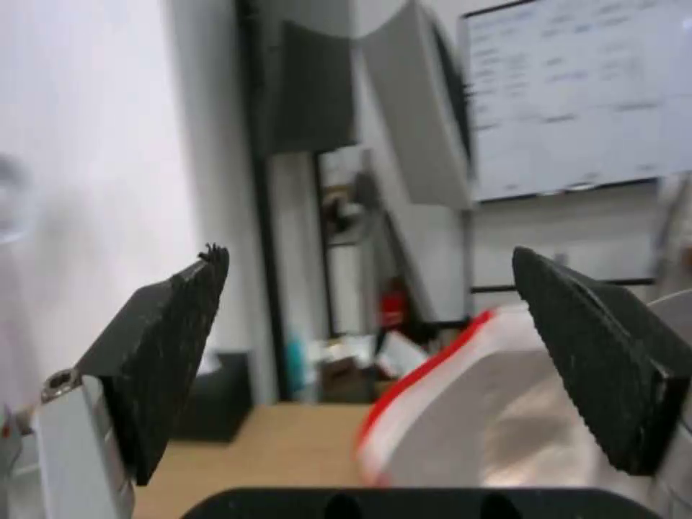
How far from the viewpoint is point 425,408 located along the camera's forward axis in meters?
0.24

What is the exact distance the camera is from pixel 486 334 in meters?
0.28

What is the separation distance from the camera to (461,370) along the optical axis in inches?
10.52

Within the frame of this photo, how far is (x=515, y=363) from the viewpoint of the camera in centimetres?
28.7
